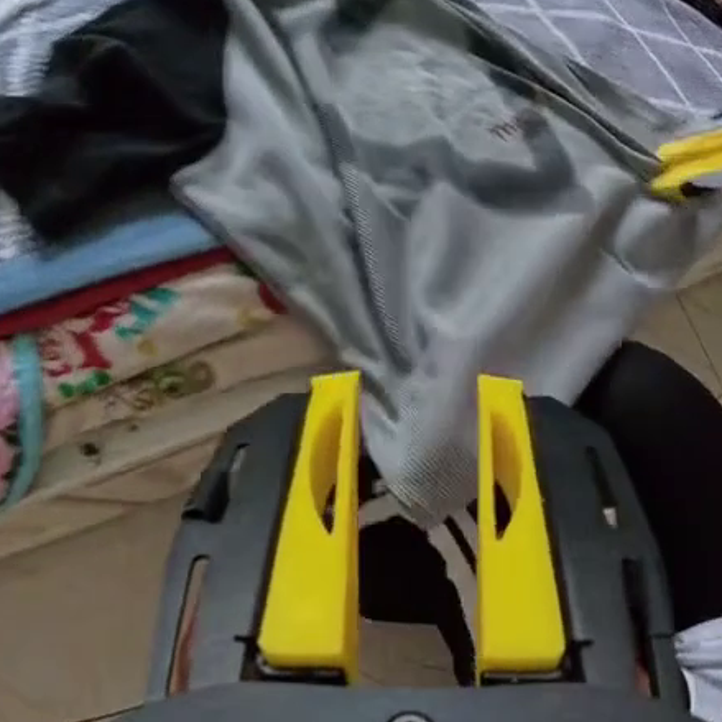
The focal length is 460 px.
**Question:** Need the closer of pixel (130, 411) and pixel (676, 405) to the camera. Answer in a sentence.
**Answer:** Pixel (130, 411) sits closer.

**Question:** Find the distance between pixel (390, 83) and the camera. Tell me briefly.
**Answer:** 39.1 cm from the camera.

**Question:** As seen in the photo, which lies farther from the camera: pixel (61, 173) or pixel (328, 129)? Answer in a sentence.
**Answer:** That's pixel (328, 129).

